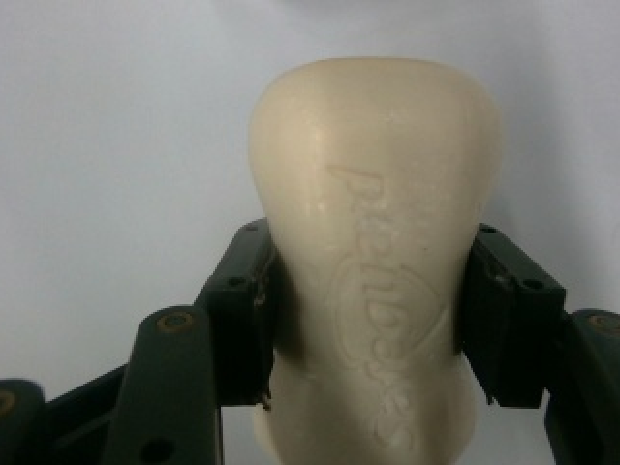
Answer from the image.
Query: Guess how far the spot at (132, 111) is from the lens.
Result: around 16.8 centimetres
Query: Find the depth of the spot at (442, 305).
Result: around 7.4 centimetres
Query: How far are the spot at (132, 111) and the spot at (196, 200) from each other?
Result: around 4.3 centimetres
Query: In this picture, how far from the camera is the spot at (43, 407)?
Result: around 5.5 centimetres
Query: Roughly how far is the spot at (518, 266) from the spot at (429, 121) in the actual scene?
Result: around 3.4 centimetres
